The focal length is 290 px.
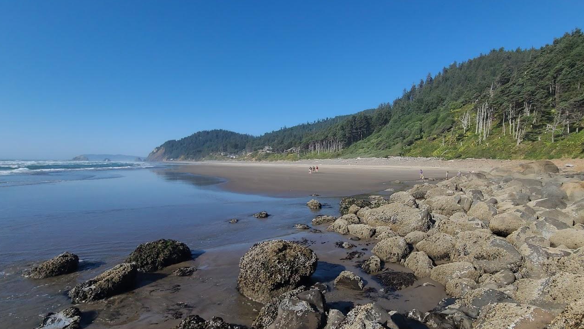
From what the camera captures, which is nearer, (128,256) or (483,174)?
(128,256)

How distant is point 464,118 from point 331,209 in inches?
2525

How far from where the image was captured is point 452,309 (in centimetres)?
519

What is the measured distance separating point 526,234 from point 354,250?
497cm

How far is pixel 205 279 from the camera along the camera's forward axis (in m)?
7.75

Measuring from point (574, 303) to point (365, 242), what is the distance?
6966 millimetres

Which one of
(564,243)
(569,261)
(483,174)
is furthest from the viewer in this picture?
(483,174)

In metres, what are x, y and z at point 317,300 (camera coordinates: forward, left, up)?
(5.05, -0.48, -2.43)

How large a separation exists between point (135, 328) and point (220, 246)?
16.1ft

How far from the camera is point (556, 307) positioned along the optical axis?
3.89m

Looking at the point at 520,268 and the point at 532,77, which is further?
the point at 532,77

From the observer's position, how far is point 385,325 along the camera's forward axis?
411 centimetres

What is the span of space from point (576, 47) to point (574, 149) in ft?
152

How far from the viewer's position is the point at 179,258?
354 inches

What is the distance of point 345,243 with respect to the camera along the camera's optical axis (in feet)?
33.3

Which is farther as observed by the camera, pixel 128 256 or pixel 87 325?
pixel 128 256

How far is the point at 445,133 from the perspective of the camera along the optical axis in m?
67.8

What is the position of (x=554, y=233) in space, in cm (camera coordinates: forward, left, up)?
(709, -691, -181)

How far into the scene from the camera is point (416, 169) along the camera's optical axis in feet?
142

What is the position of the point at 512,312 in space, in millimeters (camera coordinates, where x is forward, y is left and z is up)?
(4010, -3295, -2212)

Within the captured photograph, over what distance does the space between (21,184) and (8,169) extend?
34856 millimetres

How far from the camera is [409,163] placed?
5122cm

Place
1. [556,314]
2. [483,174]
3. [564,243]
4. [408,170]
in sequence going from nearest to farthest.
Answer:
[556,314]
[564,243]
[483,174]
[408,170]
